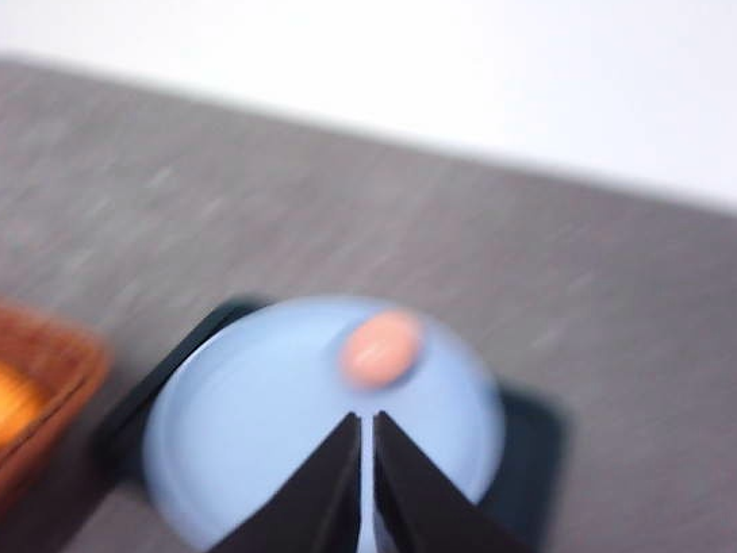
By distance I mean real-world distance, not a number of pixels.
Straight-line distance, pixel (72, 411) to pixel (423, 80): twenty inches.
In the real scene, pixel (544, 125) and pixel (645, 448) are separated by fifteen inches, point to point.
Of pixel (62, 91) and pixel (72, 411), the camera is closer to pixel (72, 411).
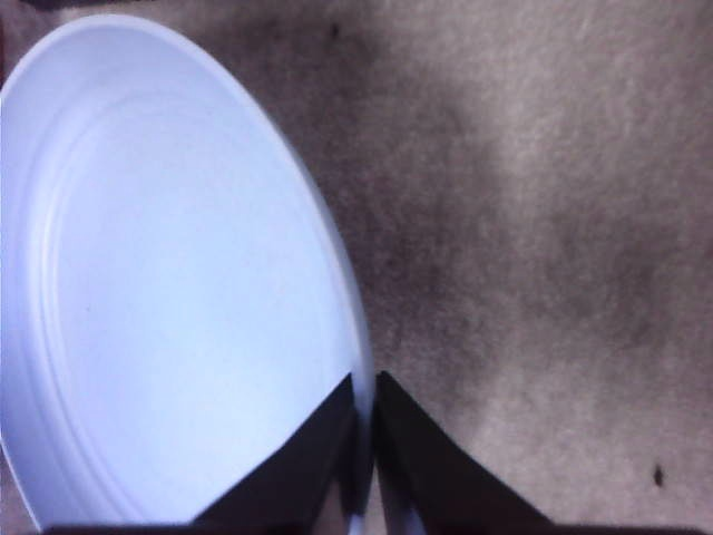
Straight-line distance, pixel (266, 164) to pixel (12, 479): ten inches.
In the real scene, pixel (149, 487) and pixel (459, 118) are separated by seven inches, point to point.
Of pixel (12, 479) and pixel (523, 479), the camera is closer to pixel (523, 479).
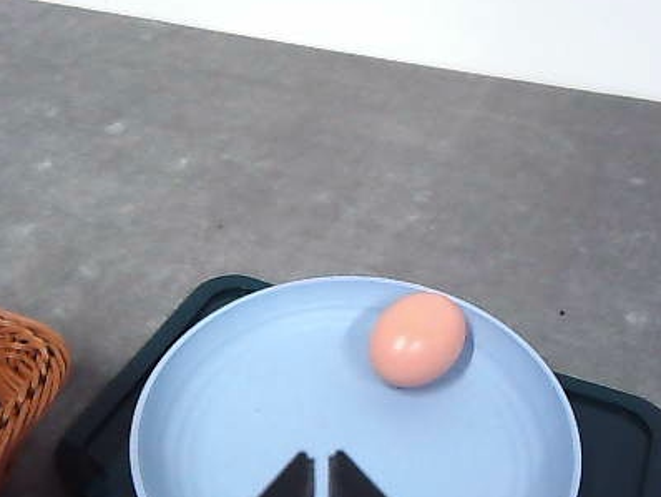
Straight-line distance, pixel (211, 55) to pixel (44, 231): eleven inches.
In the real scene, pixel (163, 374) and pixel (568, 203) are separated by twelve inches, point to point.
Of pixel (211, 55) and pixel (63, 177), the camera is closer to pixel (63, 177).
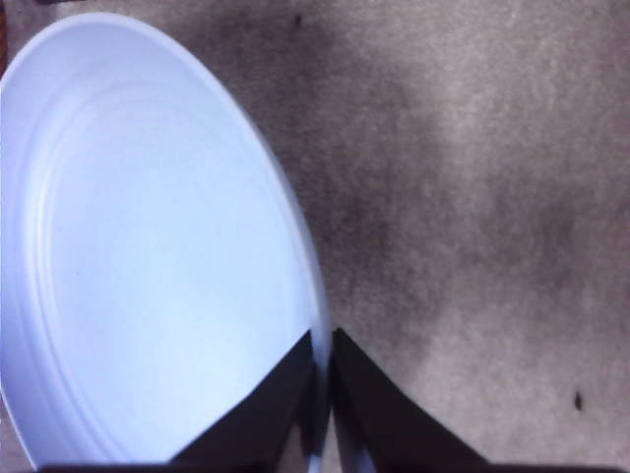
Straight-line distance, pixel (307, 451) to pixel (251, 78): six inches.
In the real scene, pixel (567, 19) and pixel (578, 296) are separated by three inches, point to point.
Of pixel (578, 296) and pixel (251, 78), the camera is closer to pixel (578, 296).
